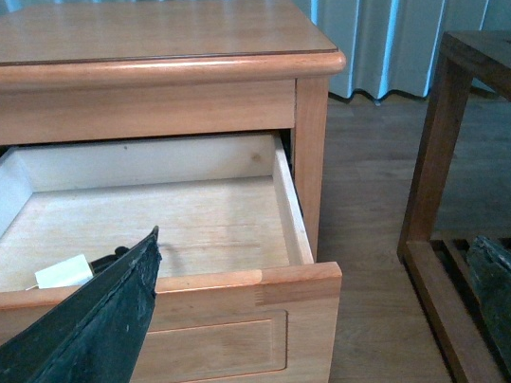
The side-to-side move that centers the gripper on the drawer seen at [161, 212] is 15cm to the left.
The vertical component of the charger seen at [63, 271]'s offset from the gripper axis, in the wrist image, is 21cm down.
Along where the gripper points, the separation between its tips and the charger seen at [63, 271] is 19cm.
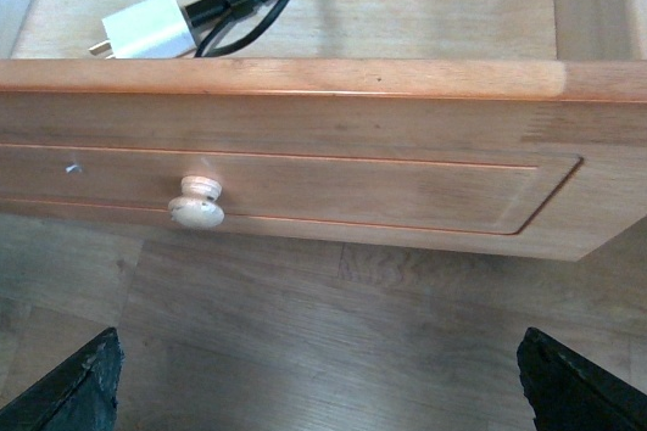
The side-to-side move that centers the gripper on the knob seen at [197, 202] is 4cm to the left.
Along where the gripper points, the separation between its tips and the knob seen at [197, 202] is 11cm.
